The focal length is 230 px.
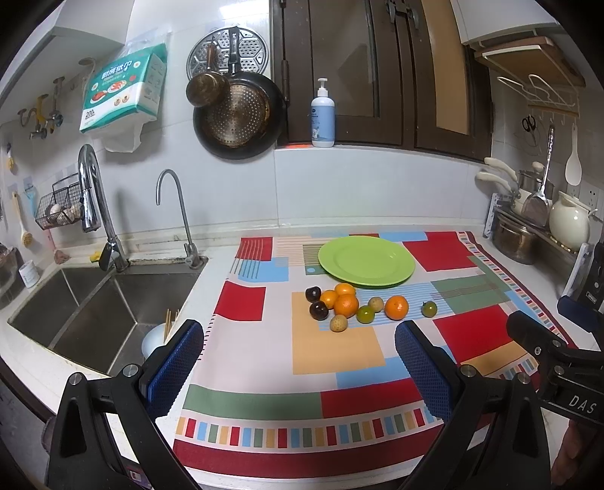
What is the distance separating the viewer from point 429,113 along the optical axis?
1.719ft

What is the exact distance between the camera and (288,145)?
566mm

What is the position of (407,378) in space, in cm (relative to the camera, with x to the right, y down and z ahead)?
(14.3, 16.3, 25.2)

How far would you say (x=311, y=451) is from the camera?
7.11 inches

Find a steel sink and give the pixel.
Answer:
(94,301)

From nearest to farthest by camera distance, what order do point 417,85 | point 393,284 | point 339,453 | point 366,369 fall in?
point 339,453 → point 366,369 → point 393,284 → point 417,85

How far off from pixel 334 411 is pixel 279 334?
14.8 centimetres

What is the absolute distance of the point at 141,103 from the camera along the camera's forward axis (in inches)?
13.46

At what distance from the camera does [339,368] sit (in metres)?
0.280

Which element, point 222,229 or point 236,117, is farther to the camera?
point 222,229

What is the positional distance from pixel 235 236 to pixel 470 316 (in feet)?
1.940

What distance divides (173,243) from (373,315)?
57.3cm

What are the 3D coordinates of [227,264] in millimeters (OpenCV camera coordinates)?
(-171, 20, 534)

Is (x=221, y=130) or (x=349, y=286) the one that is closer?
(x=349, y=286)

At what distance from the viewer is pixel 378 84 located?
1.624 feet

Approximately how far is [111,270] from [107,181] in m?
0.281

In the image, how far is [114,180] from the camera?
0.518m

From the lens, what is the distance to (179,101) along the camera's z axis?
438 millimetres
